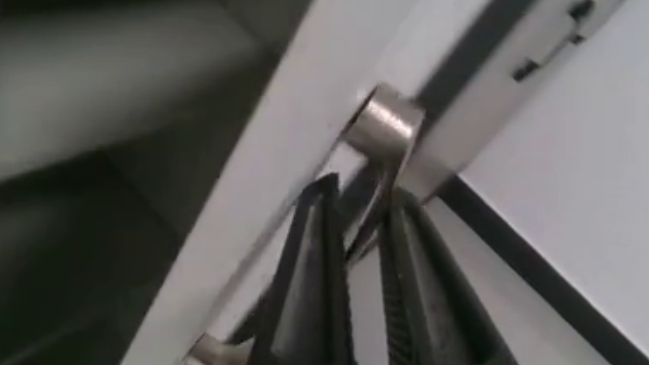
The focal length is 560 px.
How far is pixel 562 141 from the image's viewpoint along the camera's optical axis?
968mm

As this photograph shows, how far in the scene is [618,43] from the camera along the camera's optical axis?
87.1cm

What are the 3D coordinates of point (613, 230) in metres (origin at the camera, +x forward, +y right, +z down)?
(0.977, 0.505, 0.085)

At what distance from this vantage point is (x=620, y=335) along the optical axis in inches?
40.42

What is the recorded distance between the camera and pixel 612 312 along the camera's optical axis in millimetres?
1033

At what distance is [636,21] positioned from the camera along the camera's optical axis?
84.8 centimetres

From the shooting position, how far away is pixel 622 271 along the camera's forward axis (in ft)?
3.266

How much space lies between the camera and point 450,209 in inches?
44.52

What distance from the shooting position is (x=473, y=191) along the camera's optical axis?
3.574 feet

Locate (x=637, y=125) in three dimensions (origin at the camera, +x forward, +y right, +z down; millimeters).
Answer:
(897, 497, -89)

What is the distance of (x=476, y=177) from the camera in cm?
107.4
